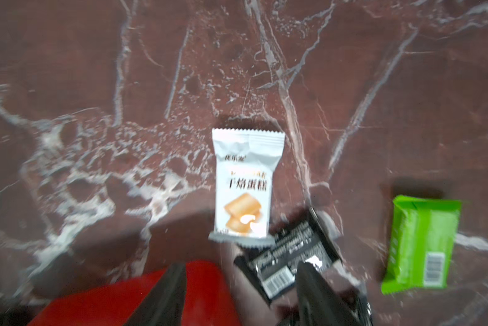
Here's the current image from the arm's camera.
1. So how long's the green packet seen at (425, 219)?
Options: 4.4 cm | 7.1 cm | 2.7 cm | 11.5 cm
7.1 cm
